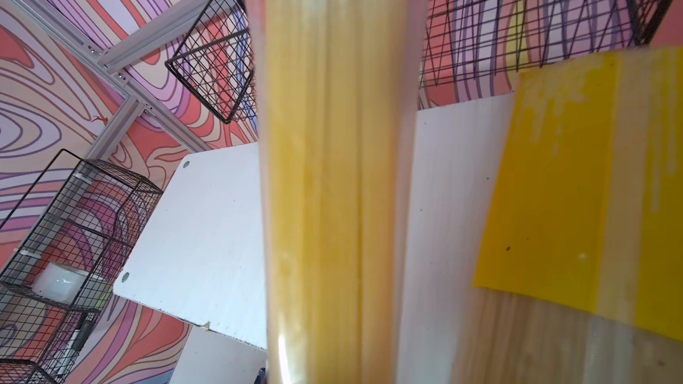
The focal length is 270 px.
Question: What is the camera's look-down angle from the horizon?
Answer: 48 degrees

